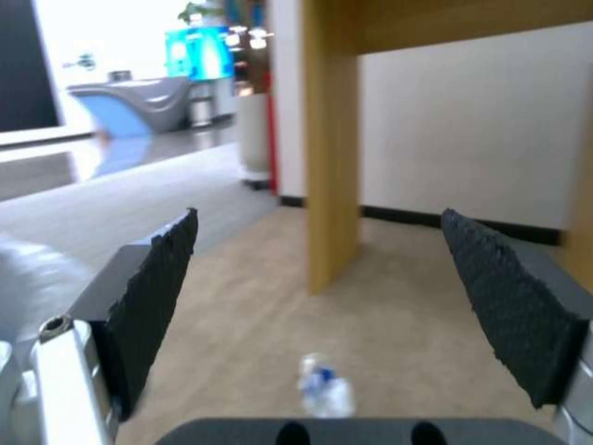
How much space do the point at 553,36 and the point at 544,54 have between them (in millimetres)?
46

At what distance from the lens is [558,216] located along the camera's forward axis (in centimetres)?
115.3

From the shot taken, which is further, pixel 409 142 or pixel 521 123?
pixel 409 142

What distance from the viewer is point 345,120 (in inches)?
40.86

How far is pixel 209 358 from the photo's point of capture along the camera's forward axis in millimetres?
768

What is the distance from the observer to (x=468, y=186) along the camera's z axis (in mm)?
1303

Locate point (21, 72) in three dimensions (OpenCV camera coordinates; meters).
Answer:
(-4.286, -1.744, 4.672)

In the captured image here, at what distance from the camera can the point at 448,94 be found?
1.278 m

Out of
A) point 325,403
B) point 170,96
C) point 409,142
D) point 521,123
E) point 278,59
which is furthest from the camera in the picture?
point 170,96

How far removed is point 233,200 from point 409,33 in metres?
1.361

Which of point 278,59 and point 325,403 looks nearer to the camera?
point 325,403

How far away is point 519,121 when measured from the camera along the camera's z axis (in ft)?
3.837

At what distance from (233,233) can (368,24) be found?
3.065 ft

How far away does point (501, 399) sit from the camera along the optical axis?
1.980ft

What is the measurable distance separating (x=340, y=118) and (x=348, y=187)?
0.206 metres

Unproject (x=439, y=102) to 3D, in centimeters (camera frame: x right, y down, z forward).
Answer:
(62.5, -38.9, 130.2)

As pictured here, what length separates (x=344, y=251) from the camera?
1159 millimetres
